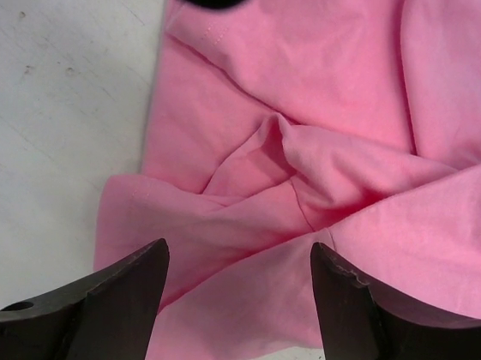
Along the tool's pointing axis, how far past the tip is the pink cloth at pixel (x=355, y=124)? Report lengths in inches.
3.0 in
Please say if the pink cloth is on the left or right of the tool.
right
